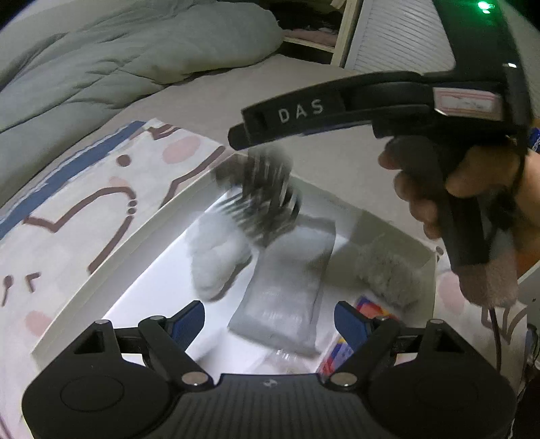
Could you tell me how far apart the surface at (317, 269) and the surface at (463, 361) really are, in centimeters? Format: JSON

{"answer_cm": 18.6}

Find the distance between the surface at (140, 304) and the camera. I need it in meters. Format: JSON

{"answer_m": 0.216}

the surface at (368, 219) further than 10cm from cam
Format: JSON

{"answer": true}

